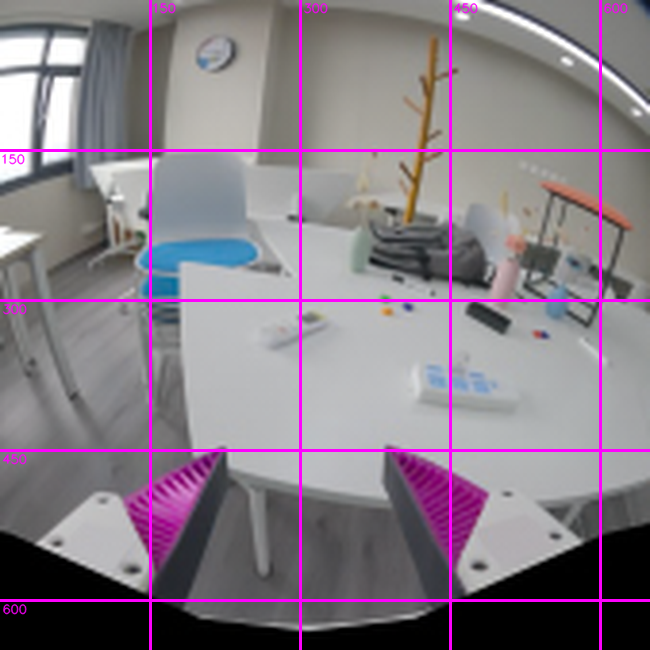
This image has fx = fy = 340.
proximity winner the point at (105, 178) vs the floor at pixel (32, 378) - The floor at pixel (32, 378)
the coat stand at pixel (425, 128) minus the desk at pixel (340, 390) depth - 0.8m
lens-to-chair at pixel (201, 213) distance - 1.3m
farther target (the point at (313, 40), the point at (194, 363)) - The point at (313, 40)
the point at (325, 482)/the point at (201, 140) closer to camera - The point at (325, 482)
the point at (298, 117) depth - 2.7m
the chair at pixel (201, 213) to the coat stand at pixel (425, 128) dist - 1.1m
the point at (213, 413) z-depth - 0.5m
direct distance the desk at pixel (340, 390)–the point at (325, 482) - 0.2m
